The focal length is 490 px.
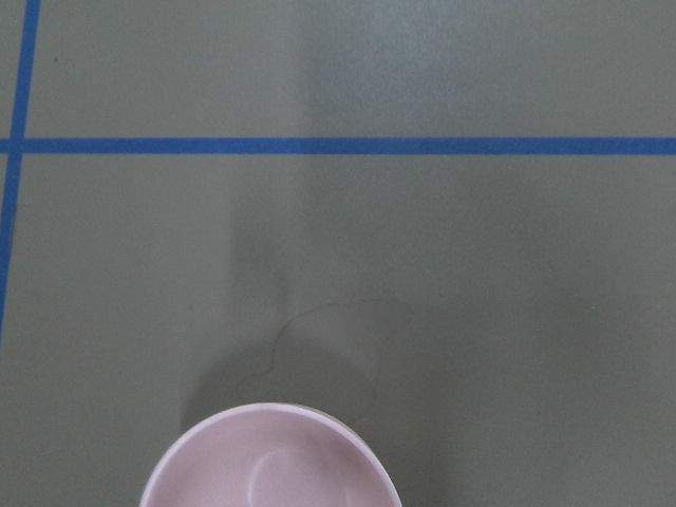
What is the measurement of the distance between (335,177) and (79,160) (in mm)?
165

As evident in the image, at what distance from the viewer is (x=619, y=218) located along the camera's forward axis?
276 mm

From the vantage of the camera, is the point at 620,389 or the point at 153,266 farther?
the point at 153,266

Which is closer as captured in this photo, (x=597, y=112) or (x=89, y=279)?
(x=597, y=112)

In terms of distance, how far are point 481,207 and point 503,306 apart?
59 mm

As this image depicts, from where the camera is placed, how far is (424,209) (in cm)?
28.8

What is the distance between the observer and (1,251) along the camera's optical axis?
30.9cm

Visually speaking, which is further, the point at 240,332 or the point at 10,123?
the point at 10,123

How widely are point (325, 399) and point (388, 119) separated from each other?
0.560 feet

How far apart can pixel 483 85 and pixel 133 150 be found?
22.0 centimetres

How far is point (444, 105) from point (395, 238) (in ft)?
0.281

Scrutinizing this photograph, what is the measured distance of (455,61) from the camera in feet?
0.968

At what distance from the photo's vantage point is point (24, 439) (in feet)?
0.975

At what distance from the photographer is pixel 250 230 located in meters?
0.298

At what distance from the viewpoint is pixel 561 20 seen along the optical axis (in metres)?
0.291

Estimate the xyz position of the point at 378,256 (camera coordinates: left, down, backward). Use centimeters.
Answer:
(-2.4, 0.3, -28.8)

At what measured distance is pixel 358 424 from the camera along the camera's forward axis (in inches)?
11.01

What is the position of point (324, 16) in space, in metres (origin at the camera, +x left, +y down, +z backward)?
(0.008, -0.148, -0.307)

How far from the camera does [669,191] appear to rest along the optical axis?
0.900 ft

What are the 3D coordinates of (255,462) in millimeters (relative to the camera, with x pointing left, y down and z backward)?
(45, 114, -264)

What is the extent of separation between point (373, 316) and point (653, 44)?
228 millimetres
